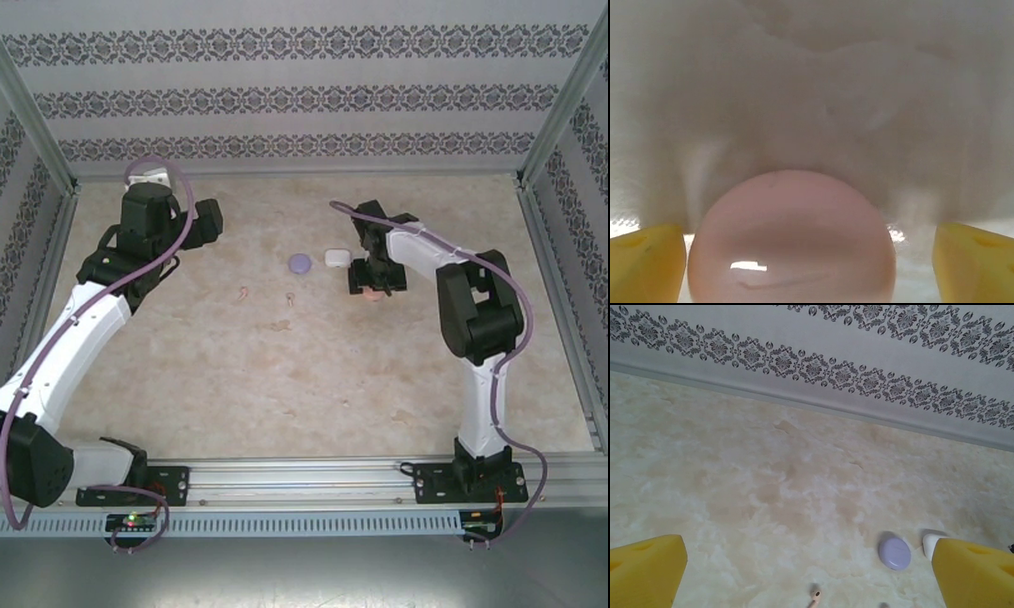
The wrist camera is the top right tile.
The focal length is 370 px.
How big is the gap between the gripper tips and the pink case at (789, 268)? The gap between the jaw tips and the pink case at (789, 268) is about 15 mm.
